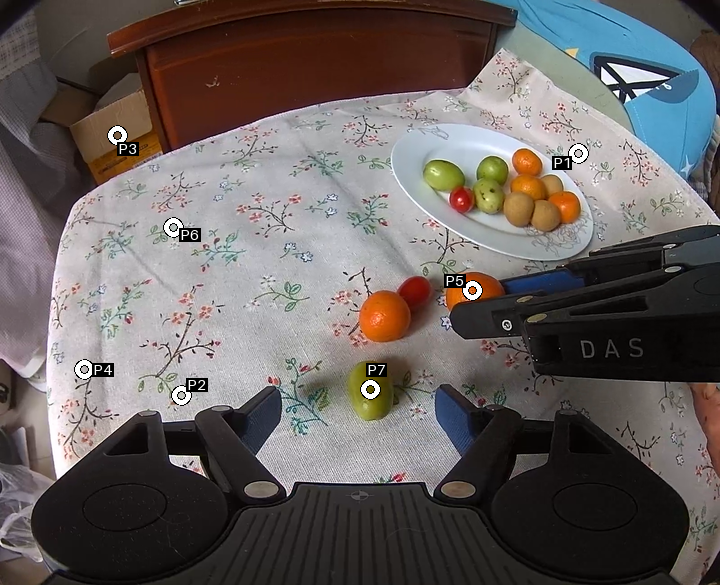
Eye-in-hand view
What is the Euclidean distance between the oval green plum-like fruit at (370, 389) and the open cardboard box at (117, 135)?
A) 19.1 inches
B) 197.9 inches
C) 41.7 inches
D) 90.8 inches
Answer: A
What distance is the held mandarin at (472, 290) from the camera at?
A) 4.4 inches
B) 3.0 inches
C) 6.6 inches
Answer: C
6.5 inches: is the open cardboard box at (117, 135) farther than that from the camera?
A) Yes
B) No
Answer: A
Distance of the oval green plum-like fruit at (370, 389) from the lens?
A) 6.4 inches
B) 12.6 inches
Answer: A
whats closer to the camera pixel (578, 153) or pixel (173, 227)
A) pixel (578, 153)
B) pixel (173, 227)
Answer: B
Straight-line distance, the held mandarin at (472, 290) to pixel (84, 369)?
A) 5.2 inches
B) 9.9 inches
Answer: B
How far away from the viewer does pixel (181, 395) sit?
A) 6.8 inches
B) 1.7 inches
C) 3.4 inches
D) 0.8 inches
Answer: A
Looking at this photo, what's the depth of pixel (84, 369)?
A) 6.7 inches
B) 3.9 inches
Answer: A
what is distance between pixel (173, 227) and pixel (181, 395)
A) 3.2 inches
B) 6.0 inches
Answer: B
